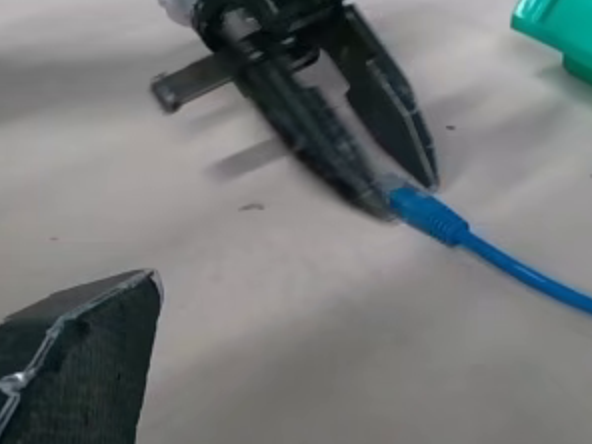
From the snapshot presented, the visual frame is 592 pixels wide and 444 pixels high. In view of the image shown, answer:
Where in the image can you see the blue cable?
(583, 301)

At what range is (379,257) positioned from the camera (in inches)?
9.55

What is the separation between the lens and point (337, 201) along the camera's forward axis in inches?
10.51

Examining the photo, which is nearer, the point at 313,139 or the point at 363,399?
the point at 363,399

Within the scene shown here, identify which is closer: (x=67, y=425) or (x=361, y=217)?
(x=67, y=425)

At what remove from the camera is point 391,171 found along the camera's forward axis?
0.278 metres

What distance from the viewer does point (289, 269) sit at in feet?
0.795

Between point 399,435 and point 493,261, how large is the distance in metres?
0.068

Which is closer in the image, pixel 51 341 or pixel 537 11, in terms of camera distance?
pixel 51 341

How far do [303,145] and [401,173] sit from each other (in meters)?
0.036

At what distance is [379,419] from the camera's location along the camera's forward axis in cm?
19.4

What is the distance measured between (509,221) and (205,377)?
0.109m

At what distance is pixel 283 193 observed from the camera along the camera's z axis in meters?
0.274

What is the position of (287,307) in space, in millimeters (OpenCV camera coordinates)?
(-2, 24, 230)

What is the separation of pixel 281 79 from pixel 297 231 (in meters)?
0.055

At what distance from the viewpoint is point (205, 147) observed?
0.987 ft

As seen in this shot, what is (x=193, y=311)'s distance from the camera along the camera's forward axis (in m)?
0.232

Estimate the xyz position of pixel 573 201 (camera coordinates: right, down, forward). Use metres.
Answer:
(0.092, -0.007, 0.255)
